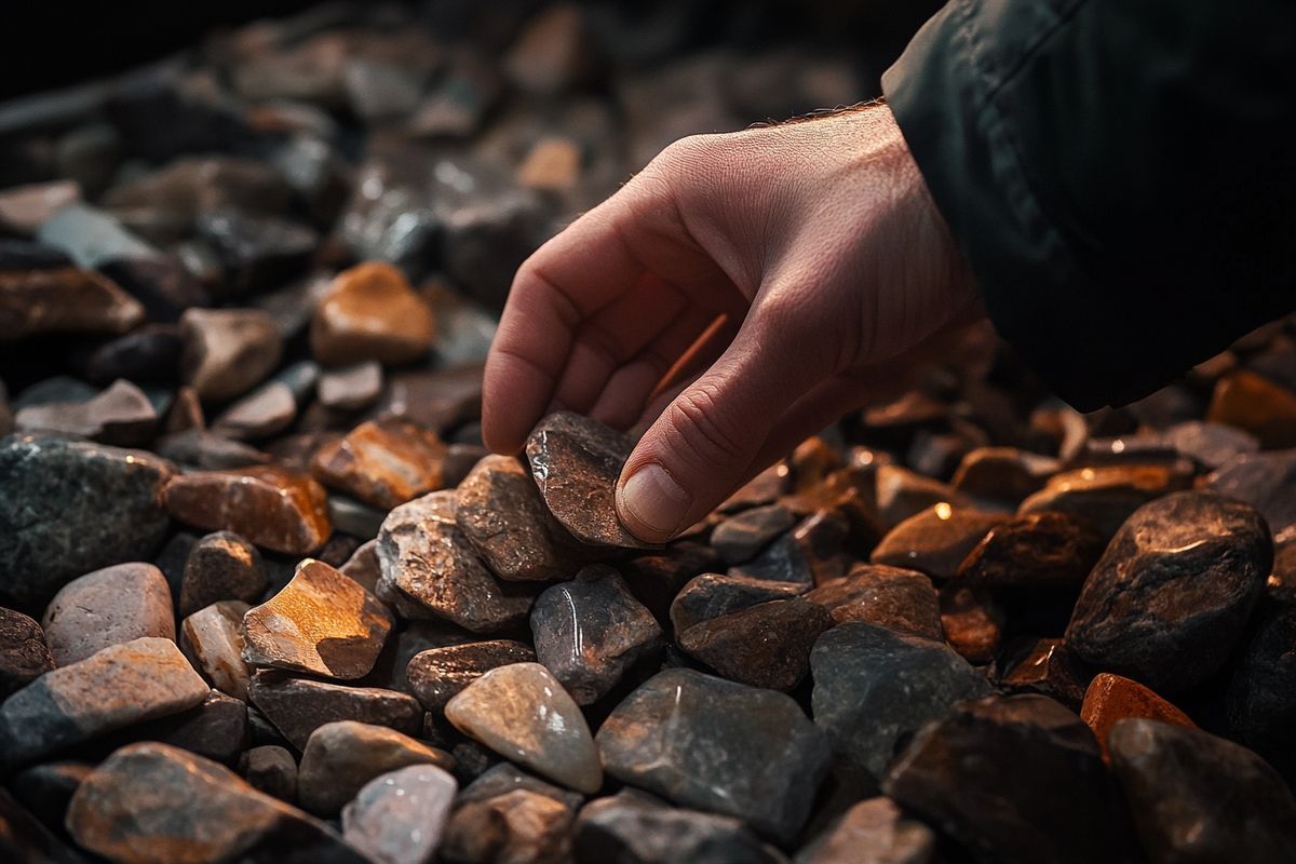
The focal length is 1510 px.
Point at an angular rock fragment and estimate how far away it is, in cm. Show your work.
Position in the image: (719, 751)
Edge pixels: (610, 716), (823, 779)
Size in the image = √((823 − 610)² + (779 − 716)²) = 222 px
True size ≈ 5.2 cm
Depth = focal length × true size ÷ size in the image = 1510 × 5.2 ÷ 222 = 35.4 cm
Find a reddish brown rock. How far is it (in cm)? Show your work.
Position in the image: (254, 505)
Edge pixels: (166, 489), (328, 520)
Size in the image = √((328 − 166)² + (520 − 489)²) = 165 px
True size ≈ 4.8 cm
Depth = focal length × true size ÷ size in the image = 1510 × 4.8 ÷ 165 = 43.9 cm
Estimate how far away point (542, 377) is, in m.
0.46
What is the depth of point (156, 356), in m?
0.52
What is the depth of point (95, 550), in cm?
42.4
